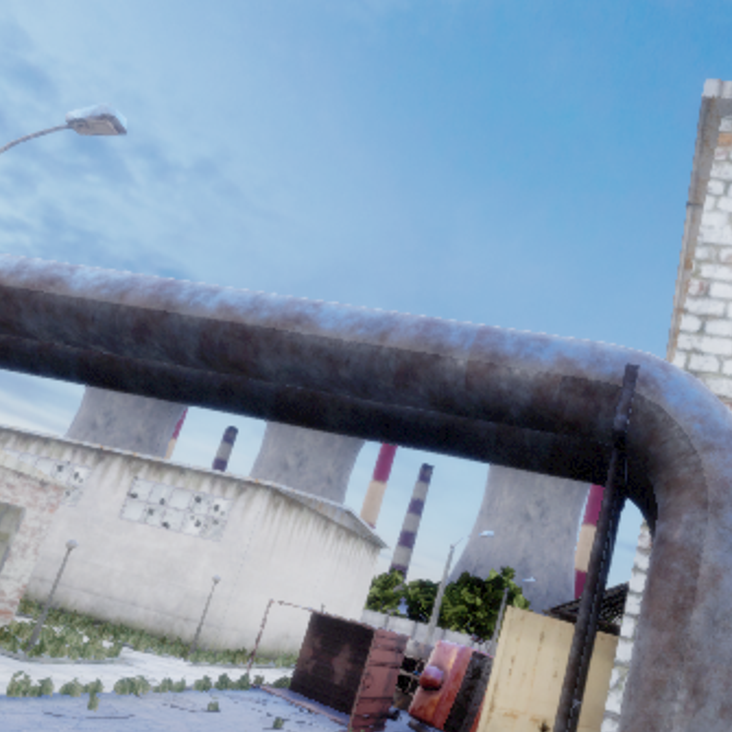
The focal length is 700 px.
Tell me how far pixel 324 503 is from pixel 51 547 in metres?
13.0

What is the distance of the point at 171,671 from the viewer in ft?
80.1

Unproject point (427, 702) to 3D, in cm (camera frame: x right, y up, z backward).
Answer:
(203, -1139, -2231)

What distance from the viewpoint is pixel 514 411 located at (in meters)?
4.00

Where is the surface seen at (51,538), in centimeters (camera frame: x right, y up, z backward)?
(-1479, -864, -3634)

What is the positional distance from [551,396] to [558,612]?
10689 millimetres

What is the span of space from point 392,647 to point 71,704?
884cm

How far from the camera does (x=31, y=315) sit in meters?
5.42

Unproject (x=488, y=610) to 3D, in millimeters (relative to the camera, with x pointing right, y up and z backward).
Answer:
(11601, -23385, -63126)

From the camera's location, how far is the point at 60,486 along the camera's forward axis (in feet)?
81.1

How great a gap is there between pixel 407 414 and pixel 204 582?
2999cm

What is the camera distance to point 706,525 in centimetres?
322

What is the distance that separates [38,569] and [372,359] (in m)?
36.5

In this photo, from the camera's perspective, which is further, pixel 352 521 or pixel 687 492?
pixel 352 521

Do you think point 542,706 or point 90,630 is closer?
point 542,706

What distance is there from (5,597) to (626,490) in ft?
77.1

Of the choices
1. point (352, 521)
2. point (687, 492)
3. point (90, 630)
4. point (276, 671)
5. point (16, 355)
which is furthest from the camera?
point (352, 521)

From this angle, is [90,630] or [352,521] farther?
[352,521]

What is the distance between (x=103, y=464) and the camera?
37.1 m

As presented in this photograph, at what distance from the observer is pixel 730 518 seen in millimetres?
3192

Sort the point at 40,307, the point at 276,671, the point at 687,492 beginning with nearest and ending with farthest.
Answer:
the point at 687,492, the point at 40,307, the point at 276,671

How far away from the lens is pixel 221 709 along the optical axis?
1955 cm

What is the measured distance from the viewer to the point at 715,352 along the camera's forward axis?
796 cm
